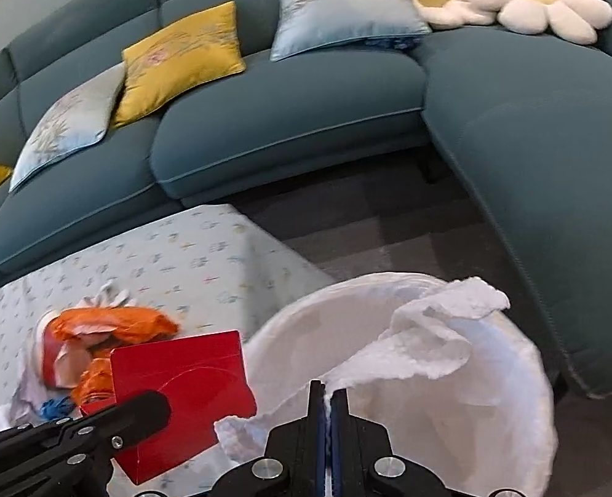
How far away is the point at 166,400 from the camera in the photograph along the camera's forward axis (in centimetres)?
15.7

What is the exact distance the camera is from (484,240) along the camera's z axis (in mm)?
929

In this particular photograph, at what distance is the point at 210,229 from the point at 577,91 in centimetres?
77.2

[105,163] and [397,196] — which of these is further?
[397,196]

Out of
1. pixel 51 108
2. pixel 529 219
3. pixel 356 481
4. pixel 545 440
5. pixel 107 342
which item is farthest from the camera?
pixel 51 108

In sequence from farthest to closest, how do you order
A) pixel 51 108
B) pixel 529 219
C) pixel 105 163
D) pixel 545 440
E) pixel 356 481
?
pixel 51 108 → pixel 105 163 → pixel 529 219 → pixel 545 440 → pixel 356 481

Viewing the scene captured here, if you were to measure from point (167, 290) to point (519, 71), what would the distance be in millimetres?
836

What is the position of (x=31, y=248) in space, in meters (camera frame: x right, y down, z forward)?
(-0.833, -0.030, 0.937)

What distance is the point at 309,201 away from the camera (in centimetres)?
118.5

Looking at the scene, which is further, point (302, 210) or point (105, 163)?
point (302, 210)

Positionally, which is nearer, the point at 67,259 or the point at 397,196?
the point at 67,259

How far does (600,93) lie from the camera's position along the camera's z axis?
1.955ft

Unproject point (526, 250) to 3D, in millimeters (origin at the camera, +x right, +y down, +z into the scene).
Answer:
(319, -6, 490)

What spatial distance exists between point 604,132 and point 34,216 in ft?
4.54

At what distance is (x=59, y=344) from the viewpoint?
1.163 ft

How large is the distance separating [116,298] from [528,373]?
459 mm

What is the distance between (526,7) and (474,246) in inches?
31.67

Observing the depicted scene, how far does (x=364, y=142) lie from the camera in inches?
36.78

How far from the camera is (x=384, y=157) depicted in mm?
1237

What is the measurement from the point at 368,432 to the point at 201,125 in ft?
2.97

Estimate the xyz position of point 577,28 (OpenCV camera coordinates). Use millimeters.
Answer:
(800, -717, 799)

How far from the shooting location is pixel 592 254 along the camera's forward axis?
395mm

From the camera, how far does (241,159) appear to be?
90.0cm
